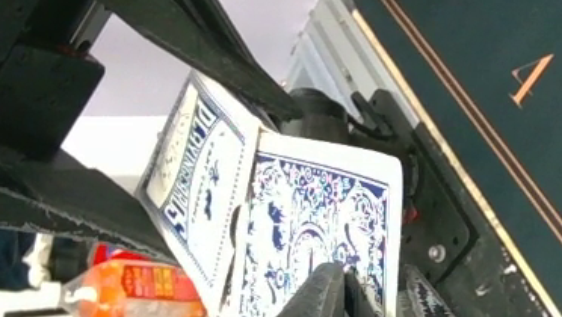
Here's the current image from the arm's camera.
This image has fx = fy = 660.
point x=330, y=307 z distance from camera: 11.1 cm
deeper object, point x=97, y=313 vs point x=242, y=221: Point x=97, y=313
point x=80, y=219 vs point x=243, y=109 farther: Point x=80, y=219
